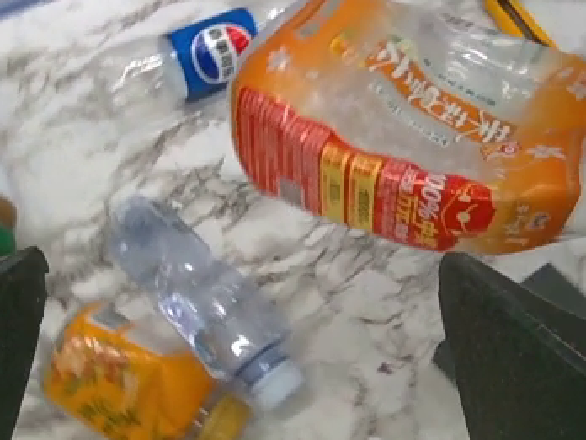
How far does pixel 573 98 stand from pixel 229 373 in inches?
9.59

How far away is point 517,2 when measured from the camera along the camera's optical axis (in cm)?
60.6

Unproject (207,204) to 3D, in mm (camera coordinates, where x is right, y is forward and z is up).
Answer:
(-65, 503, 12)

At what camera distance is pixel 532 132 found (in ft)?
0.802

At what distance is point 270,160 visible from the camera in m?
0.270

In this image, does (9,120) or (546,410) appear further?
(9,120)

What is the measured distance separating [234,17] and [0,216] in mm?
245

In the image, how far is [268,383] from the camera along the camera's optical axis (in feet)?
1.280

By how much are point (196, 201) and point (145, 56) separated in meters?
0.126

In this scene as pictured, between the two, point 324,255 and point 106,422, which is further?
point 324,255

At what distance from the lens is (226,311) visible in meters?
0.415

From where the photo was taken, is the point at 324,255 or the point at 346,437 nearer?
the point at 346,437

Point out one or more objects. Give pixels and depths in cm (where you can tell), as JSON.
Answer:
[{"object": "small clear bottle", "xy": [199, 297]}, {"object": "small orange bottle", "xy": [123, 378], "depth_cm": 36.9}]

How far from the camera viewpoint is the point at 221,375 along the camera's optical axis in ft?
1.292

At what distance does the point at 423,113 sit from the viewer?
25.2cm

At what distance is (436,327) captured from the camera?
0.442 metres

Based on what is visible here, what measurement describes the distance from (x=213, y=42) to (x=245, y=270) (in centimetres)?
19.1

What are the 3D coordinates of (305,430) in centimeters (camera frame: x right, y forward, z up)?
(0.7, 40.6, -12.7)
